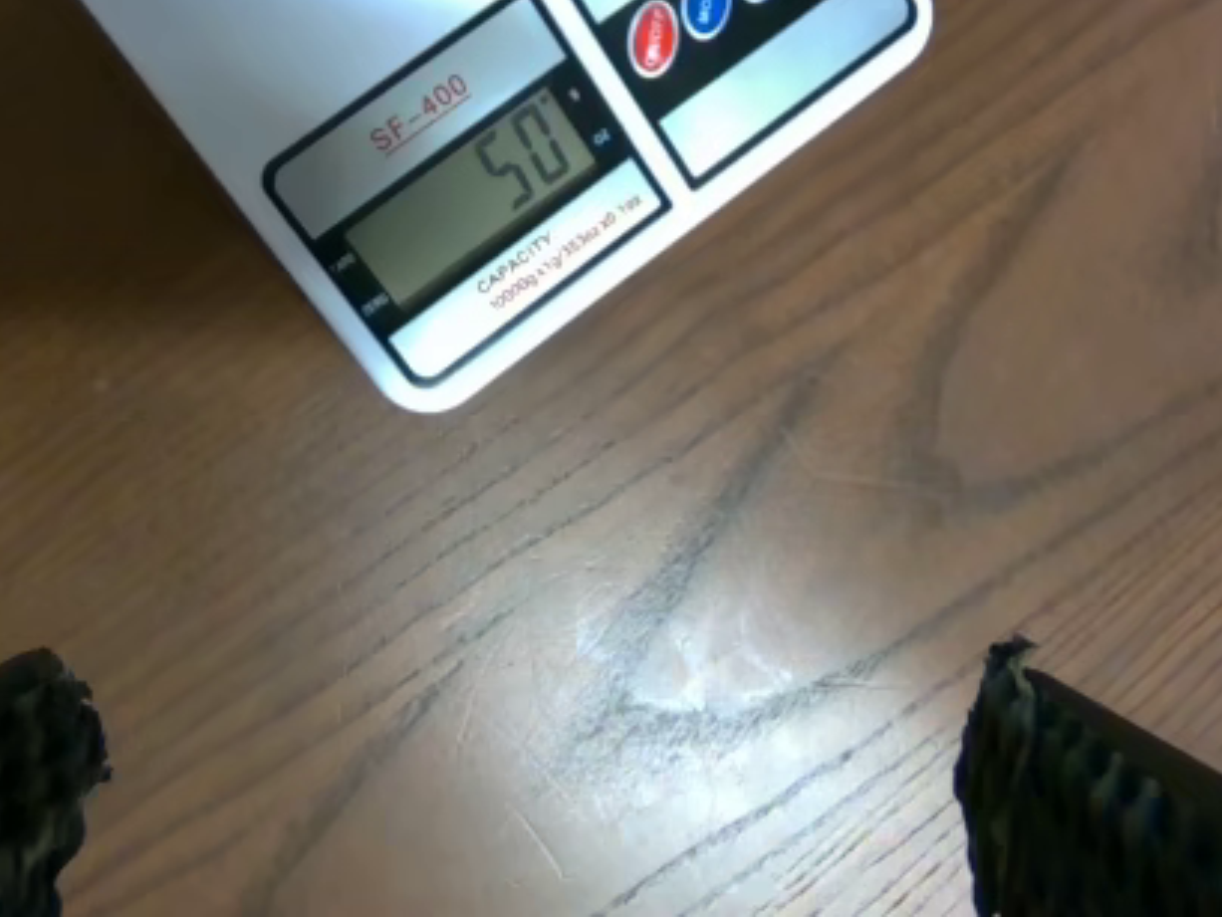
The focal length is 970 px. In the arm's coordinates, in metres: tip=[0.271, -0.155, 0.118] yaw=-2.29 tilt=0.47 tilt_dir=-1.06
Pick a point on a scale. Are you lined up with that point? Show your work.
Scale: at (485, 49)
Going straight down, the gripper lands at: (436, 522)
Offset right in the picture ≈ 0.007 m
Offset up in the picture ≈ 0.099 m
Picture right, in the arm's axes = (cos(yaw), sin(yaw)) = (cos(-2.29), sin(-2.29)) = (-0.659, -0.752)
Picture up, in the arm's axes = (-sin(yaw), cos(yaw)) = (0.752, -0.659)
Move = offset right × picture right + offset up × picture up = 0.007 × (-0.659, -0.752) + 0.099 × (0.752, -0.659) = (0.070, -0.071) m
New position = tip + move = (0.271, -0.155) + (0.070, -0.071) = (0.341, -0.226) m
Distance to move = √(0.070² + (-0.071)²) = 0.100 m
Lined up (within 0.02 m)? 0.100 ≥ 0.02, so no
